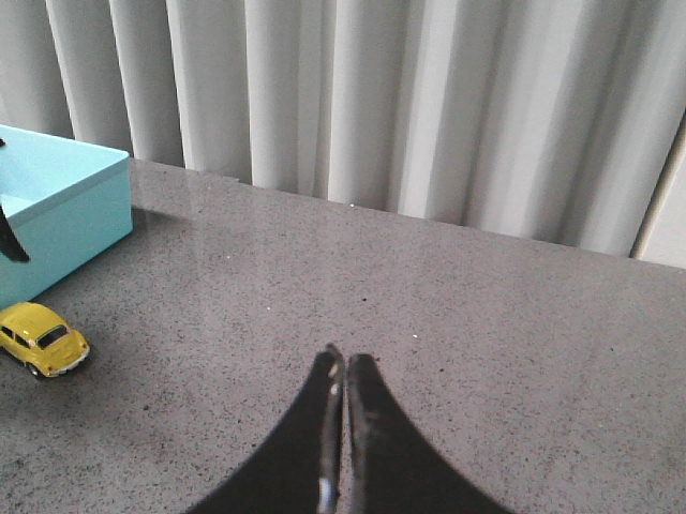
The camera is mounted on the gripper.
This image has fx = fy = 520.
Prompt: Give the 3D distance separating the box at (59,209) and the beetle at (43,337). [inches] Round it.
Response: 6 inches

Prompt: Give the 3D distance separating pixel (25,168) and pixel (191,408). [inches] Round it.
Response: 17 inches

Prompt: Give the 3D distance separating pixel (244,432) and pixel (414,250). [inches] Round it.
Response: 13 inches

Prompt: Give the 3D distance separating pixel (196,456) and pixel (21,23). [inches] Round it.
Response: 29 inches

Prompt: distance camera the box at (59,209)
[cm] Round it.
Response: 53 centimetres

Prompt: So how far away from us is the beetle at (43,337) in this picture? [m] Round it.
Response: 0.45 metres

